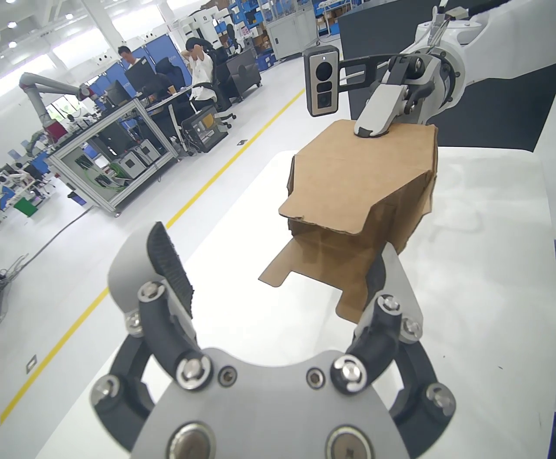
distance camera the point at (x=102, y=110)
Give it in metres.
Looks like 2.50 metres.
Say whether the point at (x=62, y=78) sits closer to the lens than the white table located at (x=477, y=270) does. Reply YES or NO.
NO
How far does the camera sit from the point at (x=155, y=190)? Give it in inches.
About 101 inches from the camera.
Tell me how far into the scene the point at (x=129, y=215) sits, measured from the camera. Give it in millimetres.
Maybe 2377 millimetres.
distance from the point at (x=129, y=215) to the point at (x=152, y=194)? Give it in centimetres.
My estimate is 35 centimetres.
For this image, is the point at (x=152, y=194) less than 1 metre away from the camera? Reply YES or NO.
NO
